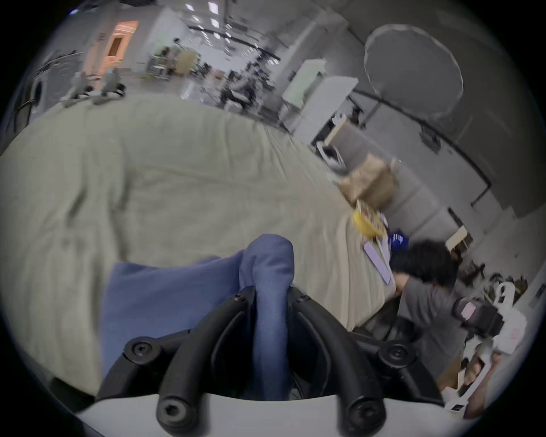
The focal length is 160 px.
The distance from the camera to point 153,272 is 15 centimetres.
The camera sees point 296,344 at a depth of 7 centimetres.
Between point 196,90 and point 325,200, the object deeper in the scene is point 196,90.
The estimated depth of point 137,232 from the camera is 17 centimetres.
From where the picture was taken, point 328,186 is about 68 centimetres away.
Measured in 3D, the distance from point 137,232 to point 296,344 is 23 centimetres.
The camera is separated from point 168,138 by 34 centimetres.
